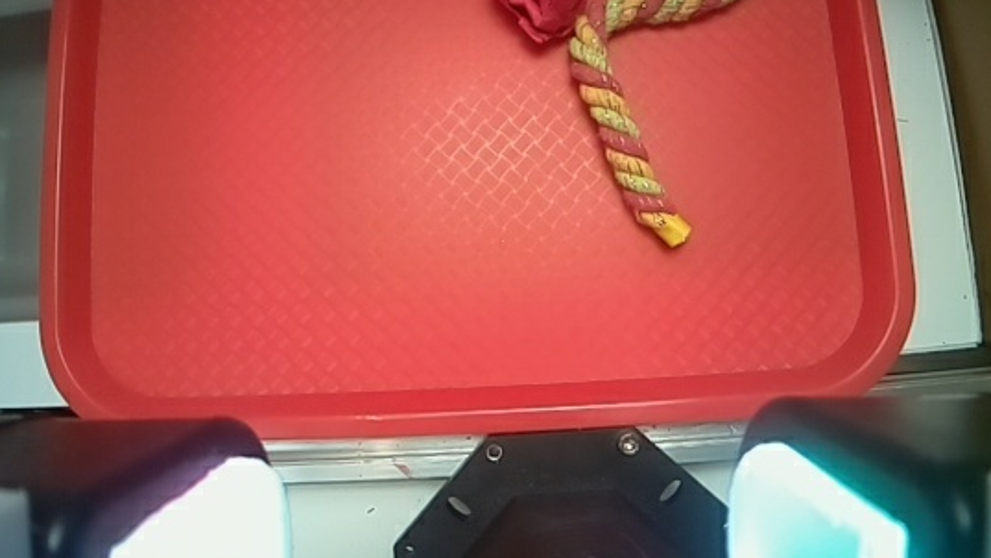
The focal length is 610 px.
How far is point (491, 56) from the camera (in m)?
0.296
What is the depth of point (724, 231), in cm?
28.5
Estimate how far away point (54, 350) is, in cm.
27.9
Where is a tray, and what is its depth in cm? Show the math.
Location: (292, 193)
Edges: (47, 145), (890, 105)
Size in the image = √((890 − 47)² + (145 − 105)²) = 844 px
True size ≈ 40.5 cm
Distance from the camera = focal length × true size / size in the image = 610 × 40.5 / 844 = 29.3 cm
